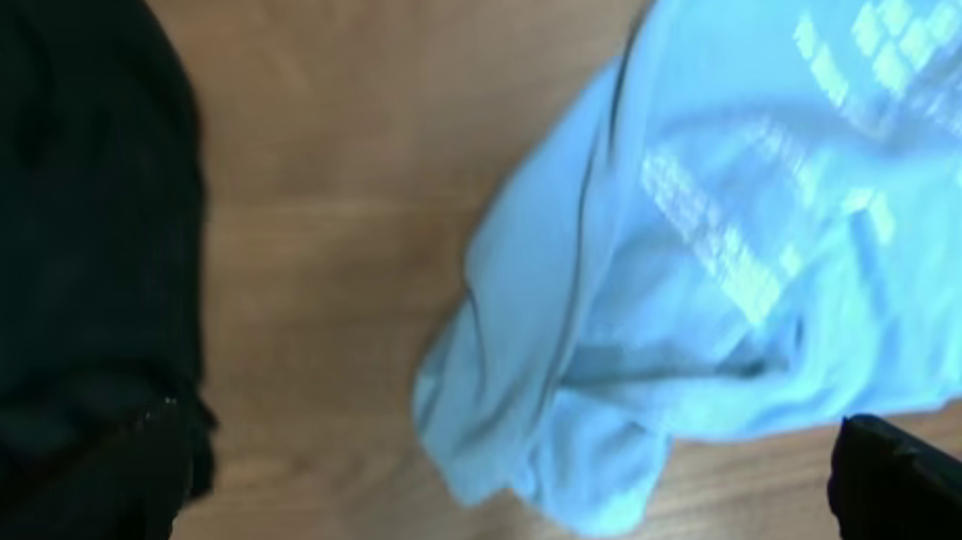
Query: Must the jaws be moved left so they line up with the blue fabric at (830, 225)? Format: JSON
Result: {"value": false}
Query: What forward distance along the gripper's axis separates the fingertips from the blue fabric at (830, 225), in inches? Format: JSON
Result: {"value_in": 11.2}
